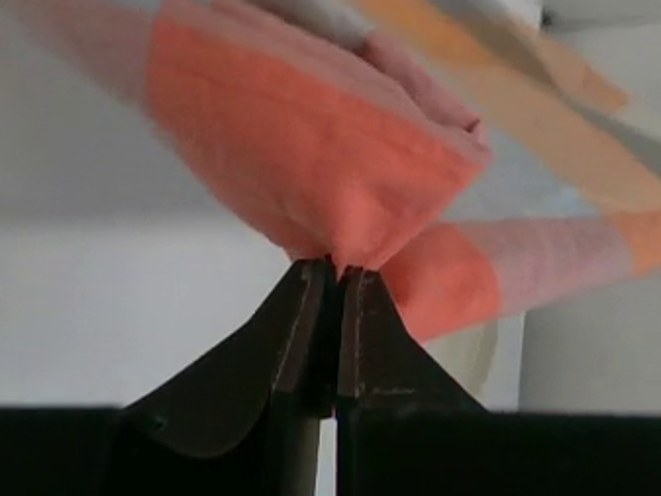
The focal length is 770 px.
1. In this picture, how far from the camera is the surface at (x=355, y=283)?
I'd estimate 13.3 cm.
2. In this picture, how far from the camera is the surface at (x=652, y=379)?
I'd estimate 91.4 cm.
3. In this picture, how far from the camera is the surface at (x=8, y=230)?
I'd estimate 41.6 cm.
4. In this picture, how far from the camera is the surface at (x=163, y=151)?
I'd estimate 49.0 cm.
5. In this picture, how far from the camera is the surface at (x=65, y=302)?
I'd estimate 44.8 cm.
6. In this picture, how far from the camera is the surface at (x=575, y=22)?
I'd estimate 98.4 cm.
